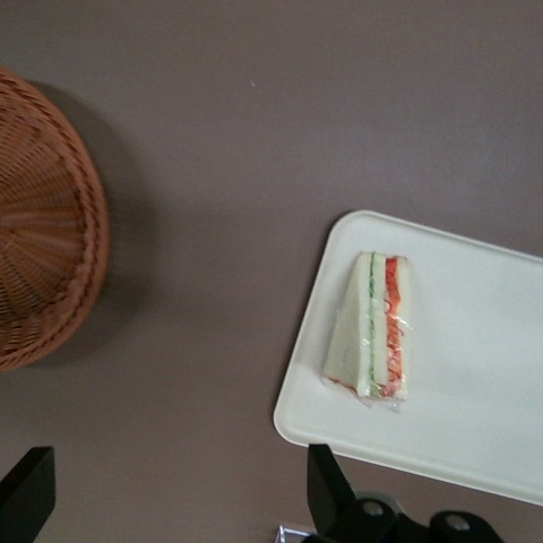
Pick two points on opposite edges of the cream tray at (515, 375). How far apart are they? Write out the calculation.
True span: about 26.9 cm
Edges: (431, 477), (490, 244)
Apparent span = sqrt((490 - 431)^2 + (477 - 244)^2) = 240 px
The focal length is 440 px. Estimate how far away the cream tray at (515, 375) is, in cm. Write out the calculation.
Distance from the camera = focal length * true span / apparent span = 440 * 26.9 / 240 = 49.3 cm
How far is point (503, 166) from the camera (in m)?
0.421
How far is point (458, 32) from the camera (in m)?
0.396
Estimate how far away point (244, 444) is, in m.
0.498
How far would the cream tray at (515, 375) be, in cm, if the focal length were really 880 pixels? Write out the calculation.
Distance from the camera = focal length * true span / apparent span = 880 * 26.9 / 240 = 98.6 cm
